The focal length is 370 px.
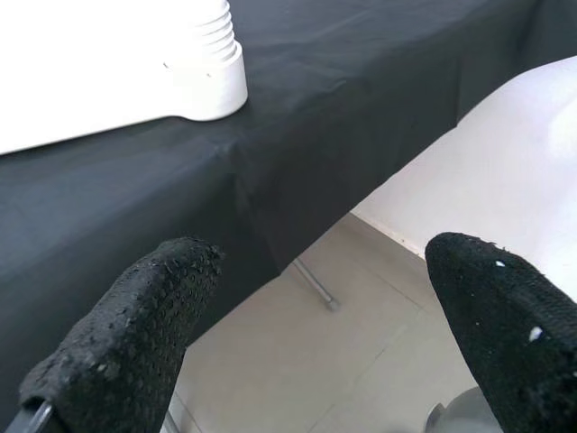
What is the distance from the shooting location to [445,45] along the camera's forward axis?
0.371m

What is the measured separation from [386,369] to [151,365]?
86.3 cm

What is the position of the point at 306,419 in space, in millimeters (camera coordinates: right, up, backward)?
(32, -439, -784)

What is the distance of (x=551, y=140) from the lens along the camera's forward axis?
0.608m

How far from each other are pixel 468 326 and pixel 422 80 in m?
0.336

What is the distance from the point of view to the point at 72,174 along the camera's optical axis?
10.15 inches

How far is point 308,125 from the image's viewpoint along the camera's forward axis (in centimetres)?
29.8

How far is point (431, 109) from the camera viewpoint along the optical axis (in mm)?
392

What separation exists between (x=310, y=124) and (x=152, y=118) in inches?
4.96

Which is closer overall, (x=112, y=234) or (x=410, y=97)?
(x=112, y=234)

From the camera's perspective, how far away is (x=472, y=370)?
8.2 centimetres

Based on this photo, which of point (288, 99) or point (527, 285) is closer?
point (527, 285)

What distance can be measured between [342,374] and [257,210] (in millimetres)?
667

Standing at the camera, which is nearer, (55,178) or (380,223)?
(55,178)

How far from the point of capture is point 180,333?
7.8 centimetres

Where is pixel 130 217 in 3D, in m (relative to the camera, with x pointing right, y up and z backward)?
(-0.105, -0.001, -0.235)

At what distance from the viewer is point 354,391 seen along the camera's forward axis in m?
0.808

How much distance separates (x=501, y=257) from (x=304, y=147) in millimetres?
232

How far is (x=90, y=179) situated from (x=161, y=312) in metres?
0.221

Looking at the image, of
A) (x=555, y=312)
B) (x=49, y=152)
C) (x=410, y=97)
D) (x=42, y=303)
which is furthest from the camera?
(x=410, y=97)

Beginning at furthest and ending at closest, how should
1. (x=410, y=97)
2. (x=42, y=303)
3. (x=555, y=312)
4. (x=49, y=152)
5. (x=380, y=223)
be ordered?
(x=380, y=223) → (x=410, y=97) → (x=49, y=152) → (x=42, y=303) → (x=555, y=312)

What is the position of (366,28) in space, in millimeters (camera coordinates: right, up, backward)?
(77, 194, -374)

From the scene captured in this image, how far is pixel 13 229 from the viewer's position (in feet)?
0.748
